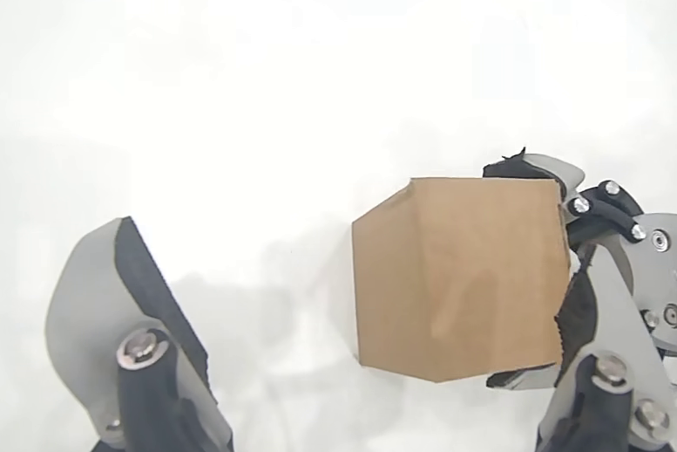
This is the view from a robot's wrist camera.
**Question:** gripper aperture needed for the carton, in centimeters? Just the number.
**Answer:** 11

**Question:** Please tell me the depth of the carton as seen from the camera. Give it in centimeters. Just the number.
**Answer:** 17

